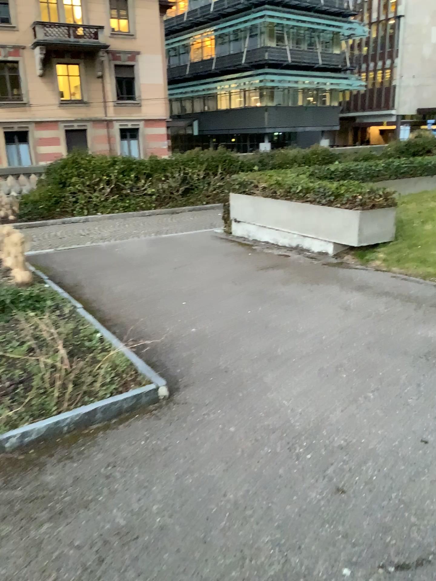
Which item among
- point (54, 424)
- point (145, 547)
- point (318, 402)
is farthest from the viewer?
point (318, 402)

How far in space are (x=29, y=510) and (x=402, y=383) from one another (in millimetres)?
2036

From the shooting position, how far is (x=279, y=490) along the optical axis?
1.99 m

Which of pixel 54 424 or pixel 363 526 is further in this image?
pixel 54 424

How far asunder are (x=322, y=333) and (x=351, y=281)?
52.7 inches

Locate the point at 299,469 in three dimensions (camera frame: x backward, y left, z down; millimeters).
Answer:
(-2111, -362, 814)

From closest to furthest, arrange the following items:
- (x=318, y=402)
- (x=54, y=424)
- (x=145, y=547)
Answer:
1. (x=145, y=547)
2. (x=54, y=424)
3. (x=318, y=402)

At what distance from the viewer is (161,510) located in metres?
1.91

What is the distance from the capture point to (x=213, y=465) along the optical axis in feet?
7.08

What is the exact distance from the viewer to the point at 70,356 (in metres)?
3.21

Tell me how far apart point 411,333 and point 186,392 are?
173 cm

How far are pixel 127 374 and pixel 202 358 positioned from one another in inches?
21.3

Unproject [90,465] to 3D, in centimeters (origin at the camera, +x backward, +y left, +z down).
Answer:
(-219, 57, 83)

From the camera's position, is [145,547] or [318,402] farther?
[318,402]

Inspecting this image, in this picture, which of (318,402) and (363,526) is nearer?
(363,526)

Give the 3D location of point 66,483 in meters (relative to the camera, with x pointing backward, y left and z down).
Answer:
(-2.08, 0.65, 0.86)

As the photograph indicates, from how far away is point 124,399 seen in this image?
8.45ft

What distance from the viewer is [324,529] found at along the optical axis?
180 centimetres

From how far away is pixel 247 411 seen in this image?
2.58 metres

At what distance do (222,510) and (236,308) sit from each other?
2370 mm

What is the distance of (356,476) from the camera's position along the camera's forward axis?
2061 millimetres

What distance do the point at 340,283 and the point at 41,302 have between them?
2753 mm

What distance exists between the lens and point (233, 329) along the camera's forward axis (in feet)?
12.2
